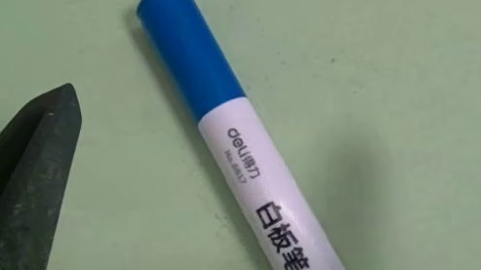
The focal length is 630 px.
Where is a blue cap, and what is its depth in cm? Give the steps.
Location: (175, 25)
Edge pixels: (164, 61), (213, 35)
Size in pixels = sqrt((213 - 164)**2 + (61 - 35)**2) = 55 px
Physical size ~ 1.5 cm
Distance = focal length * physical size / size in pixels = 630 * 1.5 / 55 = 17.2 cm
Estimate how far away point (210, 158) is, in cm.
17.4
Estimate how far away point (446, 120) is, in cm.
18.3
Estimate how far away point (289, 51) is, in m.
0.185
